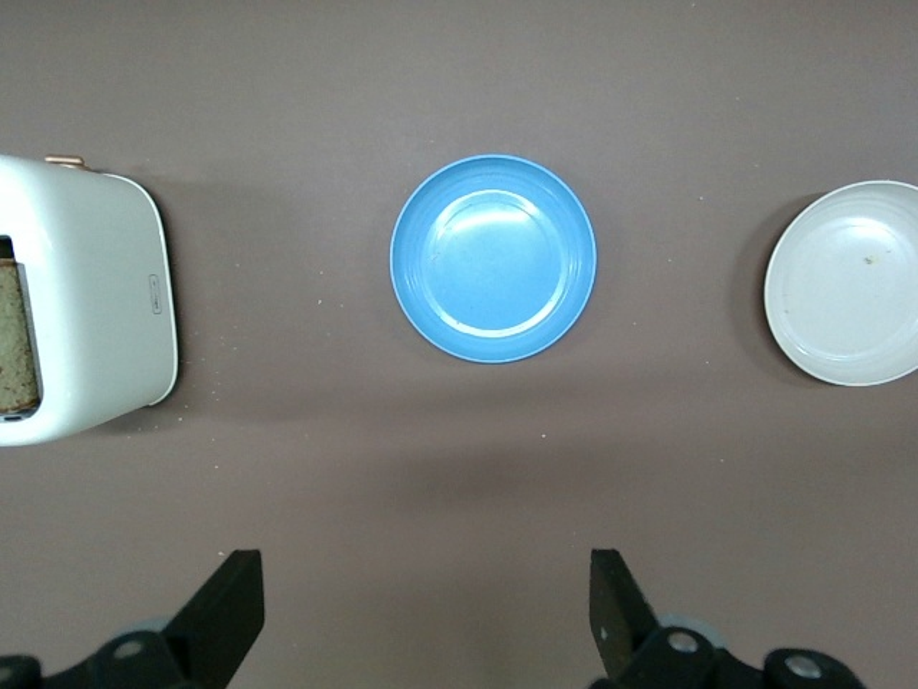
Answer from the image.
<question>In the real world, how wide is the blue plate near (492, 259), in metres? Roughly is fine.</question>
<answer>0.20 m</answer>
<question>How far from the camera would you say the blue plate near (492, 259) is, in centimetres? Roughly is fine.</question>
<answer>55 cm</answer>
